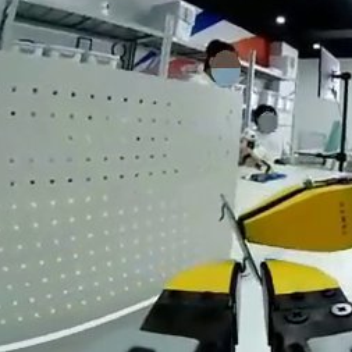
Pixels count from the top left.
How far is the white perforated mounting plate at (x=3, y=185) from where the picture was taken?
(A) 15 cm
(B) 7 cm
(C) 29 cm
(C) 29 cm
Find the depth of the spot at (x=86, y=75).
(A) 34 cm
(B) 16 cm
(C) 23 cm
(A) 34 cm
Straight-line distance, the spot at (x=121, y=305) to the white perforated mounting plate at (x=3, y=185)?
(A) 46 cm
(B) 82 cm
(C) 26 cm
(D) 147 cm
(C) 26 cm
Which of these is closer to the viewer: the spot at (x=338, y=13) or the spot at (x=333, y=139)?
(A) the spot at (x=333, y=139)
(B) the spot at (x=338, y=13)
(A) the spot at (x=333, y=139)
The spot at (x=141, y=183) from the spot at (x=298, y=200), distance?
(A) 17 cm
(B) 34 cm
(B) 34 cm
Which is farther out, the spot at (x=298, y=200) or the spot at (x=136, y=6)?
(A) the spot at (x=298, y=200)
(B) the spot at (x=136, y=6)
(B) the spot at (x=136, y=6)
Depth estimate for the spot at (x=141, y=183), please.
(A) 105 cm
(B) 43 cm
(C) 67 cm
(B) 43 cm
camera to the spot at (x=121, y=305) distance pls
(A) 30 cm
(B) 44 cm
(B) 44 cm
